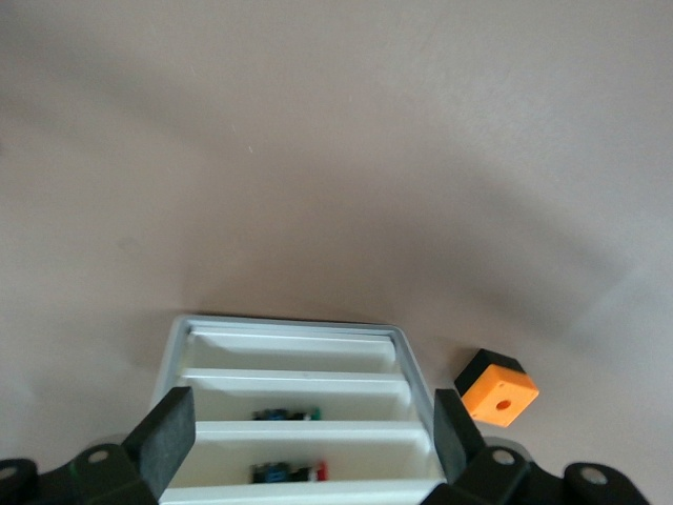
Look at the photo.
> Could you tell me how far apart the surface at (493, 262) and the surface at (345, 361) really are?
Around 9.0 in, point to point.
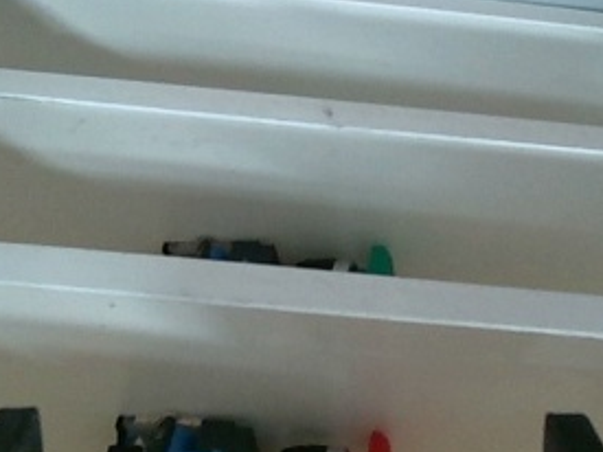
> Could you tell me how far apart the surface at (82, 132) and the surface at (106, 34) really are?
Around 2.6 in, point to point.
